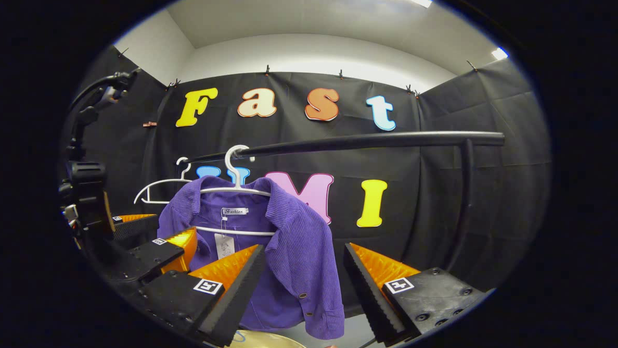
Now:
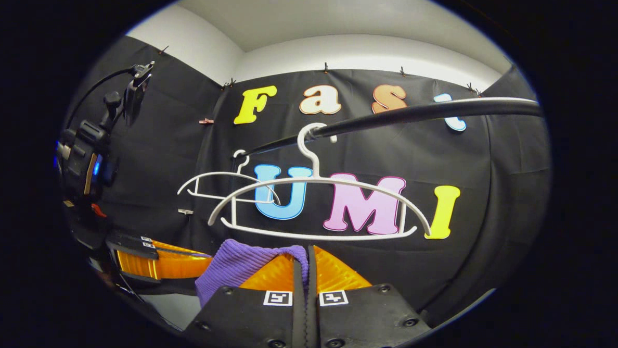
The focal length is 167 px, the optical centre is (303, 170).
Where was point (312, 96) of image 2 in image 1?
[251, 99]
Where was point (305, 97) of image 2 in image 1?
[244, 100]
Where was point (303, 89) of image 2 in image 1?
[242, 92]
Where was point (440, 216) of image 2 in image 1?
[369, 207]
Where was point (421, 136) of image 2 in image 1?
[349, 137]
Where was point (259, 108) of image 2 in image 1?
[200, 111]
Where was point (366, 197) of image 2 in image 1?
[298, 192]
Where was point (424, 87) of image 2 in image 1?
[359, 89]
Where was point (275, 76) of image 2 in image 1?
[219, 78]
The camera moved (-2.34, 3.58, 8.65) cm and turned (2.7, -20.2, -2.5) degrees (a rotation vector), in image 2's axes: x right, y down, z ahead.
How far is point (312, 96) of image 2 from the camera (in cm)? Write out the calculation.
Match in image 1: (251, 99)
Lens distortion: too large to triangulate
Estimated depth ≈ 86.6 cm
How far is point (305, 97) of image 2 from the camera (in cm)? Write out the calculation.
Match in image 1: (244, 100)
Lens distortion: too large to triangulate
Estimated depth ≈ 87.7 cm
